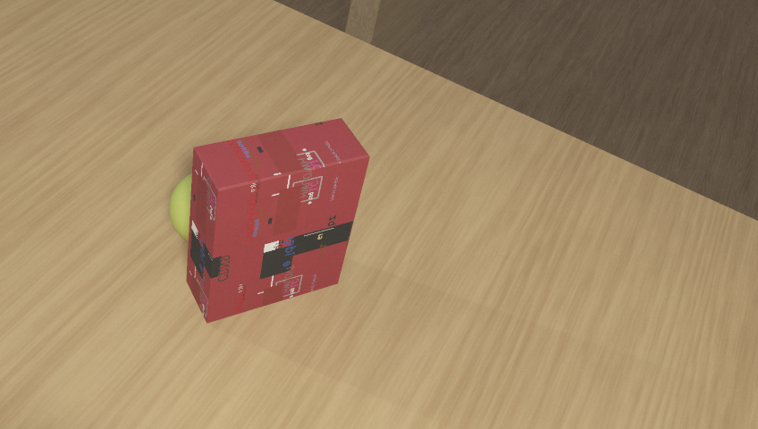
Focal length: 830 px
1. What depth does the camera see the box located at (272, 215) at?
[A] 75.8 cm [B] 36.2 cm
[B] 36.2 cm
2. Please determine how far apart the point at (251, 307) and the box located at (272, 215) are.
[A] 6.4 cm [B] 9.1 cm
[A] 6.4 cm
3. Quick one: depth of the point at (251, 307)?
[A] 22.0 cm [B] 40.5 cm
[B] 40.5 cm
